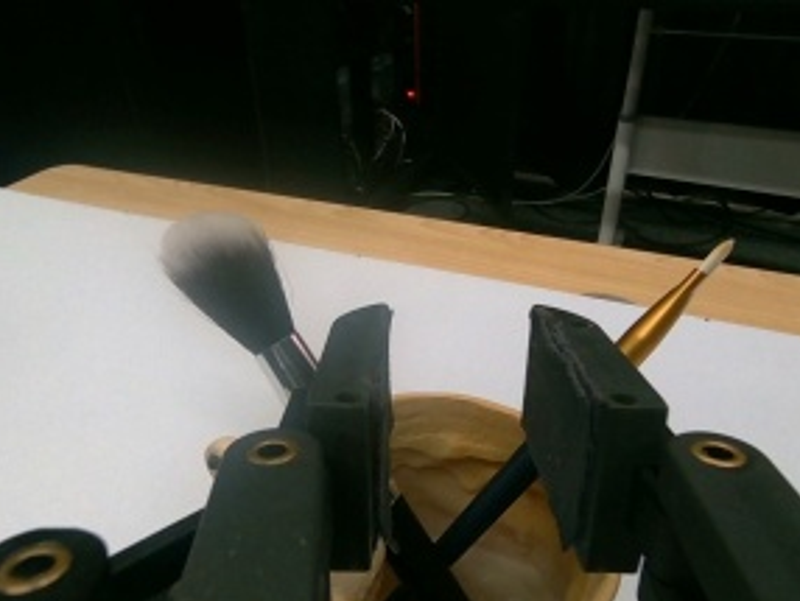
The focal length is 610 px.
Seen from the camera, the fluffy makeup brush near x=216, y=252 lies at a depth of 5.2 inches.
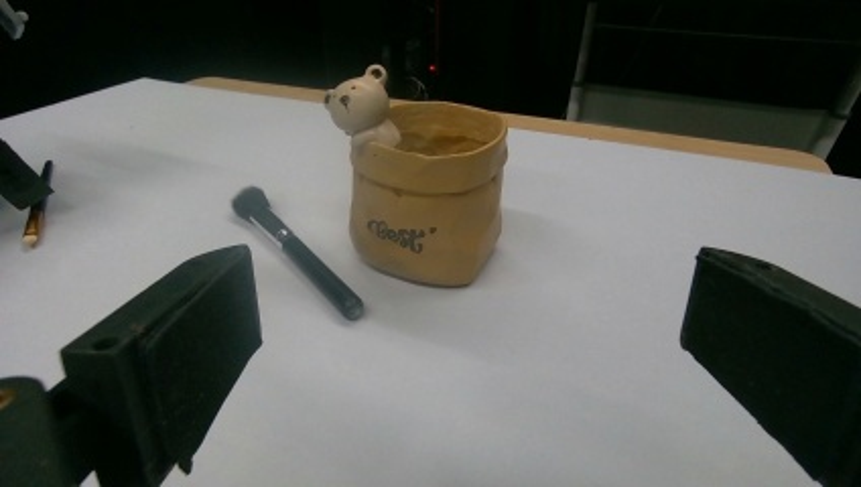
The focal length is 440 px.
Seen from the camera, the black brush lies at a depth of 11.3 inches.
